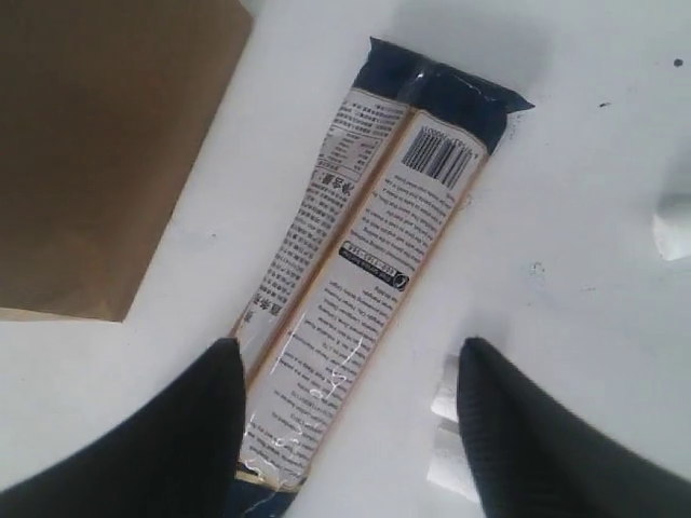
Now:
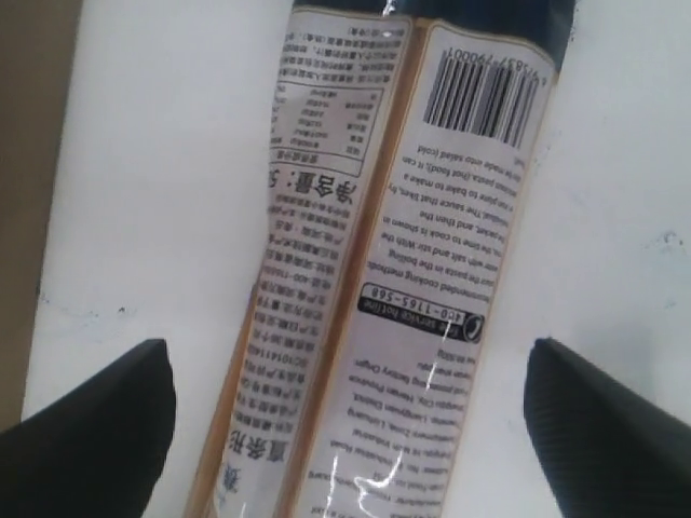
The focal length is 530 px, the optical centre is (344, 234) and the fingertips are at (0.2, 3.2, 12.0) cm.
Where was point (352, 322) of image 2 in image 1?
[333, 258]
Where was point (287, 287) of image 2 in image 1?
[303, 229]
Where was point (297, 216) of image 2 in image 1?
[318, 195]
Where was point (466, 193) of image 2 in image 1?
[413, 206]
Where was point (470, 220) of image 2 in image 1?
[411, 220]
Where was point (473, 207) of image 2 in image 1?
[415, 214]
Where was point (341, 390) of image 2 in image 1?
[318, 294]
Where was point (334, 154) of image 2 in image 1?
[347, 168]
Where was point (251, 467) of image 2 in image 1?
[259, 312]
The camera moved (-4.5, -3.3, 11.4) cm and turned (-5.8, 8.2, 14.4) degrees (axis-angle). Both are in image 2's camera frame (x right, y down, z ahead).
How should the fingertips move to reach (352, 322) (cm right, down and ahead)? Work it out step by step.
In image 1: (333, 258)
Lens distortion: small
With the camera's turn undone = (333, 258) rotated by (5.8, -8.2, -14.4) degrees = (257, 216)
Disparity in y = 216 − 322 = -106 px
Pixels from centre = 216 − 234 = -18 px
Depth = (focal length × move down − pixels from centre × move ahead) ÷ disparity = (530 × (-3.3) − (-18) × 11.4) ÷ (-106) = (-1749 − (-205.2)) ÷ (-106) = -1543.8 ÷ (-106) = 14.6 cm
Right of the camera = (x − centre x) × depth ÷ focal length = (352 − 344) × 14.6 ÷ 530 = 0.2 cm
Down from the camera = (y − centre y) × depth ÷ focal length = (322 − 234) × 14.6 ÷ 530 = 2.4 cm
From the fingertips = (right, down, depth) − fingertips = (0.2, 2.4, 14.6) − (0.2, 3.2, 12.0) = (0.0, -0.8, 2.6) cm
Between the fingers? no
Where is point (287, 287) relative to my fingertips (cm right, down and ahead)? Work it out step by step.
In image 1: (303, 229)
Lens distortion: small
With the camera's turn undone = (303, 229) rotated by (5.8, -8.2, -14.4) degrees = (219, 195)
Disparity in y = 195 − 287 = -92 px
Pixels from centre = 195 − 234 = -39 px
Depth = (focal length × move down − pixels from centre × move ahead) ÷ disparity = (530 × (-3.3) − (-39) × 11.4) ÷ (-92) = (-1749 − (-444.6)) ÷ (-92) = -1304.4 ÷ (-92) = 14.2 cm
Right of the camera = (x − centre x) × depth ÷ focal length = (287 − 344) × 14.2 ÷ 530 = -1.5 cm
Down from the camera = (y − centre y) × depth ÷ focal length = (287 − 234) × 14.2 ÷ 530 = 1.4 cm
From the fingertips = (right, down, depth) − fingertips = (-1.5, 1.4, 14.2) − (0.2, 3.2, 12.0) = (-1.7, -1.8, 2.2) cm
Between the fingers? no
